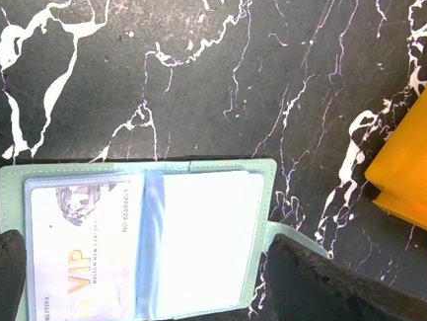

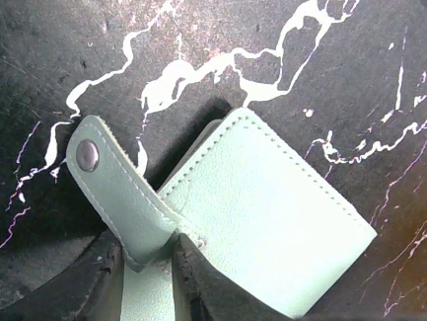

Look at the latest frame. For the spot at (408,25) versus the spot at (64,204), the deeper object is the spot at (408,25).
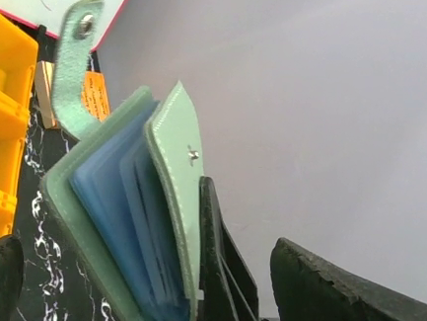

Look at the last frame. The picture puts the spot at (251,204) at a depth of 77.8 centimeters.
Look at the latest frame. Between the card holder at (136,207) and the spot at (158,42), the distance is 77.2 centimeters.
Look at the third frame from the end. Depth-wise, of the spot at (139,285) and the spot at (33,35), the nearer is the spot at (33,35).
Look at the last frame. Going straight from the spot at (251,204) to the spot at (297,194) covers 8.1 centimeters.
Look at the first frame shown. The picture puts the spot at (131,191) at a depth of 22.3 centimeters.
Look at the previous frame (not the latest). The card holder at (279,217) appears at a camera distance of 16.3 centimeters.
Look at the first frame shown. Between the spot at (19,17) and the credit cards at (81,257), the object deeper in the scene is the credit cards at (81,257).
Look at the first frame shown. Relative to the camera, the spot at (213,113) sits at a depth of 24.2 centimeters.
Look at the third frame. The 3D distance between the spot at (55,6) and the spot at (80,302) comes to 47.9 centimeters.
